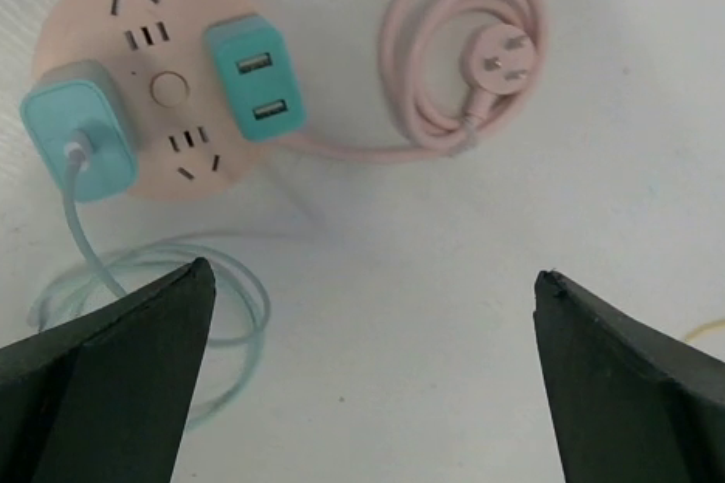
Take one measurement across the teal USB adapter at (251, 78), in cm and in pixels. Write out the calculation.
Actual size ≈ 2.6 cm
Endpoints: (223, 88), (291, 66)
Apparent size = √((291 − 223)² + (88 − 66)²) = 71 px
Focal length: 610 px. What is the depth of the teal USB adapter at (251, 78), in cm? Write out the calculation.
Distance = focal length × actual size / apparent size = 610 × 2.6 / 71 = 22.3 cm
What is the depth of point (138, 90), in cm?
24.8
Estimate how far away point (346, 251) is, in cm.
34.5
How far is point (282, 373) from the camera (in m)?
0.359
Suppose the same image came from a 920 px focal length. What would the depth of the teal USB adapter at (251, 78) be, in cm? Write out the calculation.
Distance = focal length × actual size / apparent size = 920 × 2.6 / 71 = 33.7 cm
